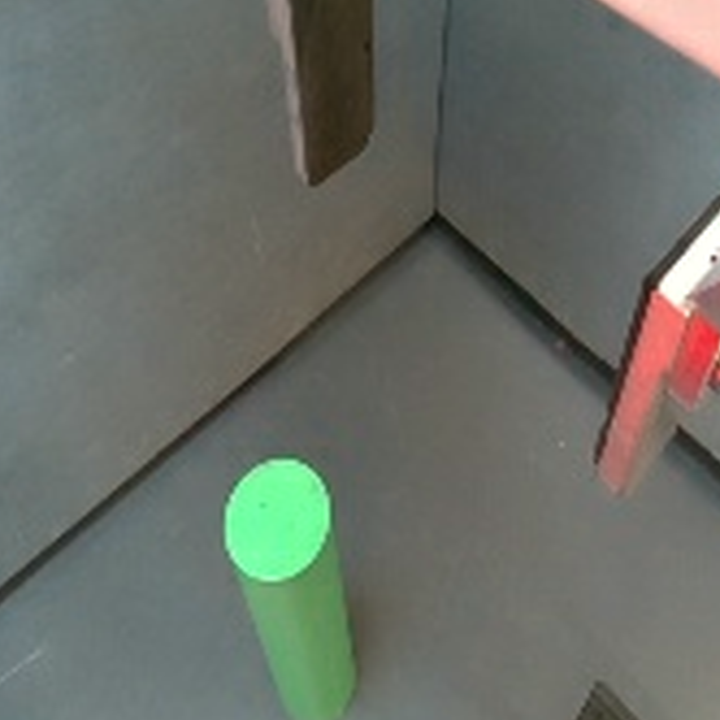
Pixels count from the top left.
Can you tell me which is farther away, point (240, 331) or point (665, 531)?
Answer:
Point (240, 331).
Tell me the distance from the viewpoint to point (28, 353).
Answer:
Around 31.3 centimeters.
Along the viewing direction, how far away is point (366, 613)?
Answer:
Around 29.5 centimeters.
